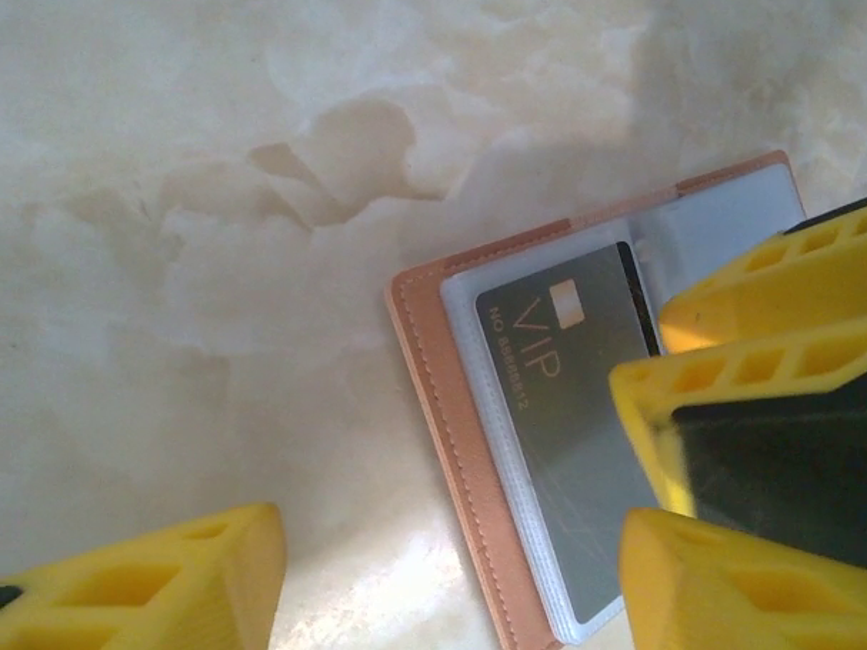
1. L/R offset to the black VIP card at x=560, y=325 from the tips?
2.7 centimetres to the right
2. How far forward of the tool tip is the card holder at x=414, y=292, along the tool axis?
5.2 centimetres
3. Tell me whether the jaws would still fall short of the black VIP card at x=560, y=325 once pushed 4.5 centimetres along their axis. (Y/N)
Y
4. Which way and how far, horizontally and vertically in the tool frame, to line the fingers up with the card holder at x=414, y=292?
0.9 centimetres to the left and 2.2 centimetres up
